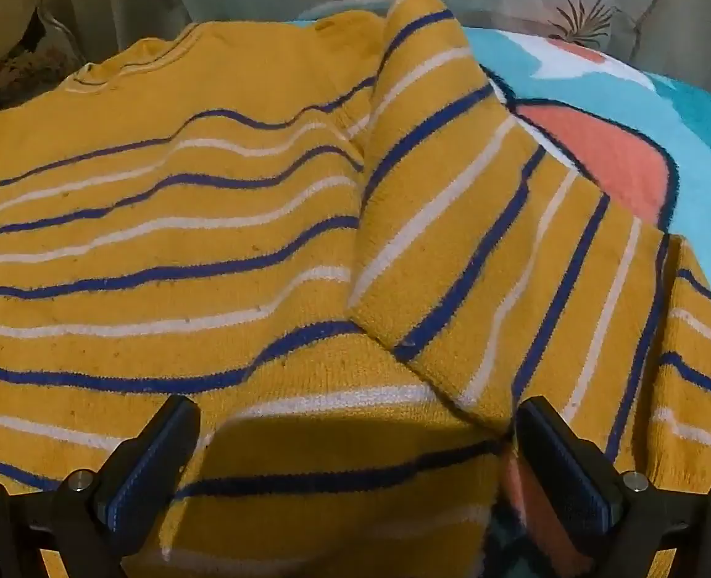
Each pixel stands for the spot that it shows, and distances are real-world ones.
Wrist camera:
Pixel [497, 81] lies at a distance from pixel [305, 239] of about nineteen centimetres.
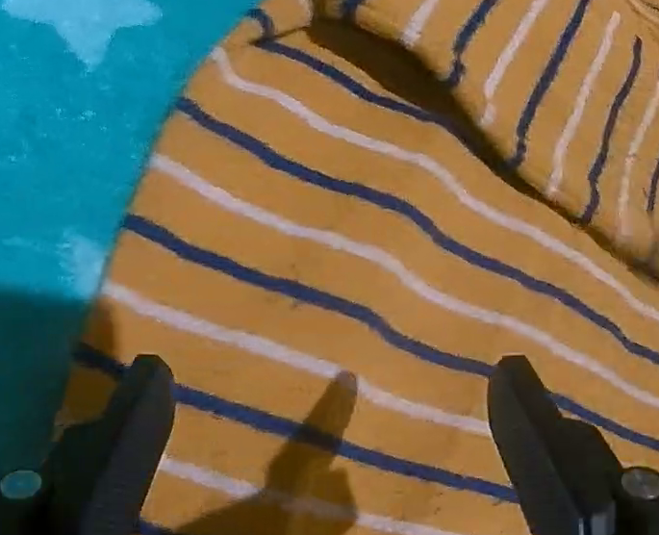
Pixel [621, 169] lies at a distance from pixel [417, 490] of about seventeen centimetres.
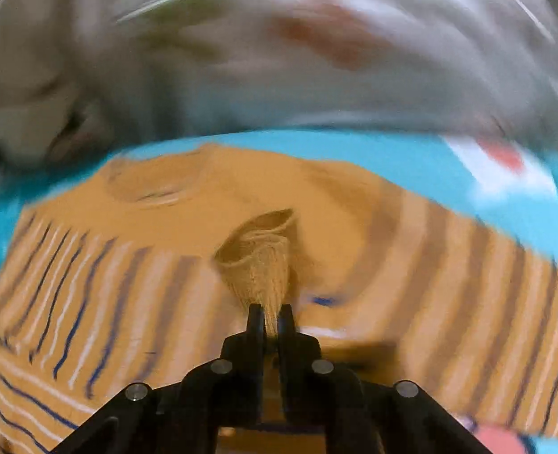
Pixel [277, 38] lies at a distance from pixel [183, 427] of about twenty-four centimetres.
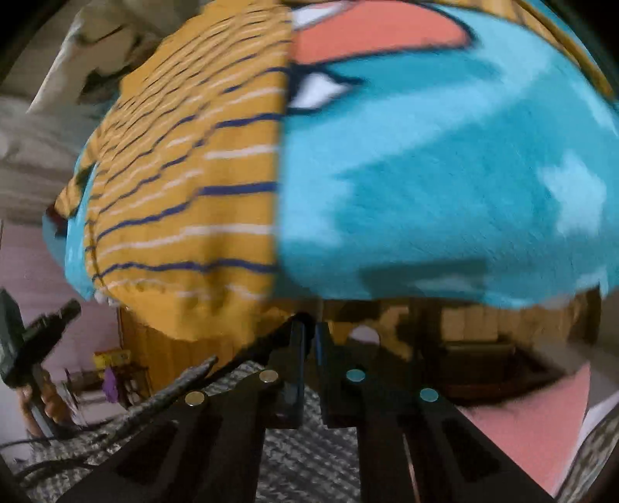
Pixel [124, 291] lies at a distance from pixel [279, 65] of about twenty-three centimetres.
